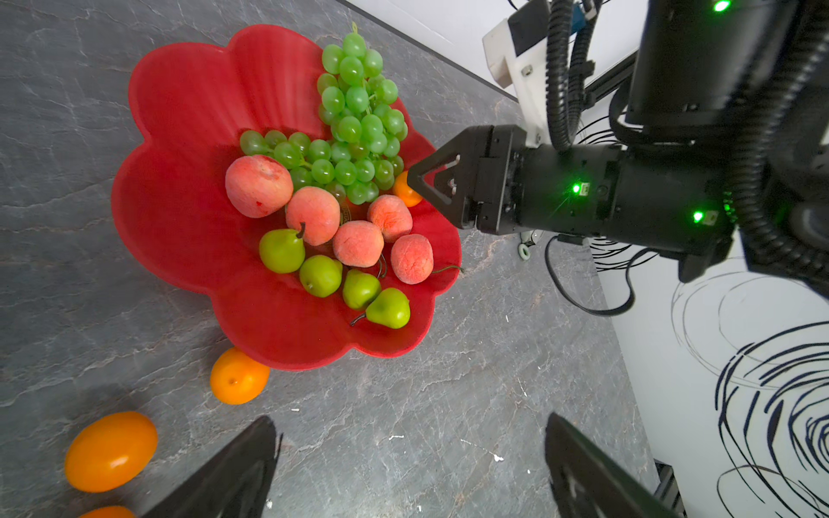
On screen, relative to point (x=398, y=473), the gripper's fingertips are higher.
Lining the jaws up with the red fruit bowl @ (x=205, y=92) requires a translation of 14.3 centimetres left and 9.6 centimetres up.
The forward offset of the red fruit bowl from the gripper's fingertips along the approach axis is 16.7 centimetres.
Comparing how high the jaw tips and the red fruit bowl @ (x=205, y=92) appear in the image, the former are lower.
